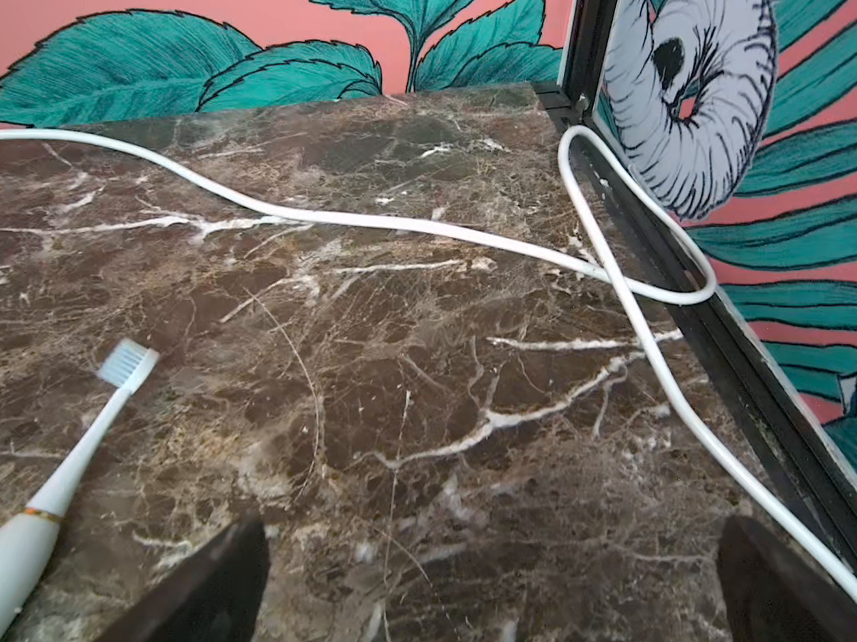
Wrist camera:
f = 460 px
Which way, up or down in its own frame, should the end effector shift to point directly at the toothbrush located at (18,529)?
down
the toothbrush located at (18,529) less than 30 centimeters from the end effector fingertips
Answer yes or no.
yes
